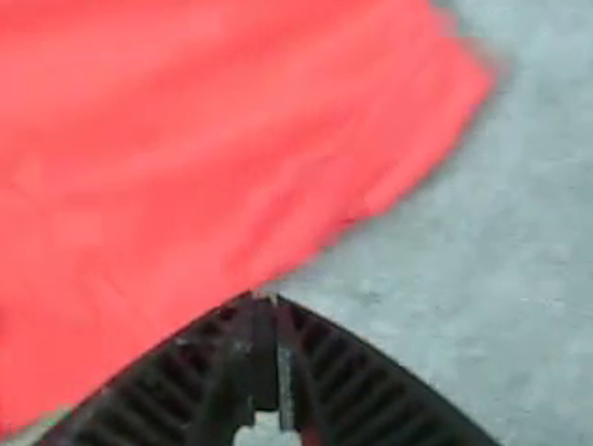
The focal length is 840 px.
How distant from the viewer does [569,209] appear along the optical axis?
0.260 meters

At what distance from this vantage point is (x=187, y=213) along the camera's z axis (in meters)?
0.249

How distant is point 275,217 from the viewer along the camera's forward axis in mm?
251

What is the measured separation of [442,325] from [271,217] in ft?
0.219

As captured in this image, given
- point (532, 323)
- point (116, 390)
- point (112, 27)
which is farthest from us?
point (532, 323)

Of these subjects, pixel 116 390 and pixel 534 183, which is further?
pixel 534 183

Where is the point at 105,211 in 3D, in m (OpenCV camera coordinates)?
(-0.055, -0.003, 0.247)

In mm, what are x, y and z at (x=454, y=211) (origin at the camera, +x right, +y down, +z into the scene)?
(48, -3, 257)

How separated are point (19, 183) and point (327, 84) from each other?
0.091 metres

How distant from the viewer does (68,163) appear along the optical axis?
9.50 inches

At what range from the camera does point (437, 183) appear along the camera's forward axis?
25.4 centimetres

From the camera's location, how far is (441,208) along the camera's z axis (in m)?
0.256

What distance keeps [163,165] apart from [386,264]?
2.92 inches

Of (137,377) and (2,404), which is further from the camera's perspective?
(2,404)

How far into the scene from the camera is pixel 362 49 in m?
0.237

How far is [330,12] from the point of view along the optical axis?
23.4 centimetres

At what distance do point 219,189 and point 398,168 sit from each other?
0.053 m

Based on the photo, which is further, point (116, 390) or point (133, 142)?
point (133, 142)

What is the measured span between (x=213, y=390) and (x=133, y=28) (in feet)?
0.476

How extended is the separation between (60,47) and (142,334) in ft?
0.289

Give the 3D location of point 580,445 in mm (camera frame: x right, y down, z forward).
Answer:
(97, 76, 289)

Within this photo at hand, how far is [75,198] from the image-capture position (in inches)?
9.63

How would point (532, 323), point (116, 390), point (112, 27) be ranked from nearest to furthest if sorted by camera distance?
1. point (116, 390)
2. point (112, 27)
3. point (532, 323)
